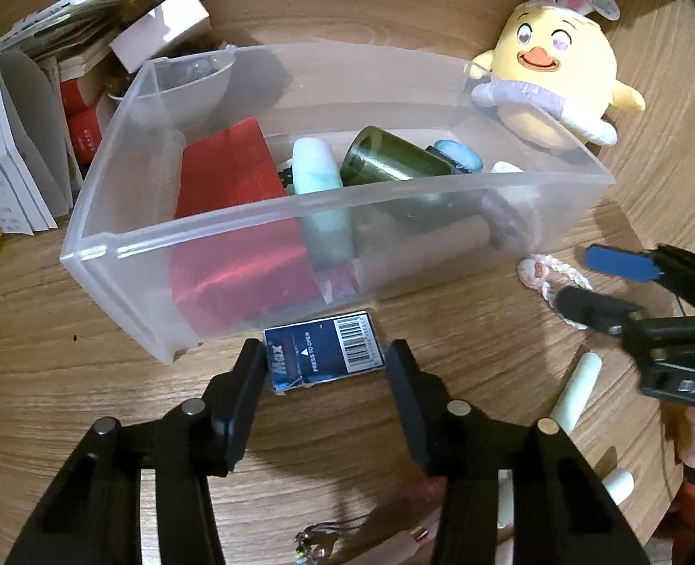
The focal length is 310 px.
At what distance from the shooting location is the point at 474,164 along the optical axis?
195 mm

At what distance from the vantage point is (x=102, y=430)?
0.057 meters

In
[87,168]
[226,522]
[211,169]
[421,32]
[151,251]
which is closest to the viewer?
[151,251]

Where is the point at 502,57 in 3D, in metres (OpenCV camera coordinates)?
(0.177, -0.243, 0.245)

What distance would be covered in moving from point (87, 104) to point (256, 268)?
0.198 metres

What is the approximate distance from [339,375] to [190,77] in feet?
0.637

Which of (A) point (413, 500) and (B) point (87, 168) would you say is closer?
(A) point (413, 500)

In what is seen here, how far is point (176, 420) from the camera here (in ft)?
0.218

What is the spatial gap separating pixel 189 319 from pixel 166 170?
0.102 meters

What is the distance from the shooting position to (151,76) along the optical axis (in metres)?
0.126

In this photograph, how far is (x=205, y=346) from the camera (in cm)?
12.5

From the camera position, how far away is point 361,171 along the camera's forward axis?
14.6 centimetres

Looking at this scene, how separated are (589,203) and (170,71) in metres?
0.275

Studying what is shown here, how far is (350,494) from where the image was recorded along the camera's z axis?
10.1 centimetres

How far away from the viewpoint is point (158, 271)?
0.233ft

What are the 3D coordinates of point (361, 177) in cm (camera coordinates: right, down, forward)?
(0.7, -5.1, 14.7)

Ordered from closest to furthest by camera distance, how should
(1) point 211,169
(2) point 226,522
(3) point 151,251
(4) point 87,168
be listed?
(3) point 151,251 < (2) point 226,522 < (1) point 211,169 < (4) point 87,168

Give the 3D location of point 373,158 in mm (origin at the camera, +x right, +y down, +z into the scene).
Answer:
(13, -61, 144)

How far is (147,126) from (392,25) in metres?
0.274

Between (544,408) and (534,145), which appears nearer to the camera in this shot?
(544,408)

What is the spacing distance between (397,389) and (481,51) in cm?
40.7

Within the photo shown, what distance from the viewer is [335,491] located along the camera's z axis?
3.96 inches

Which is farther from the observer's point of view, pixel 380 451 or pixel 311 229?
pixel 380 451
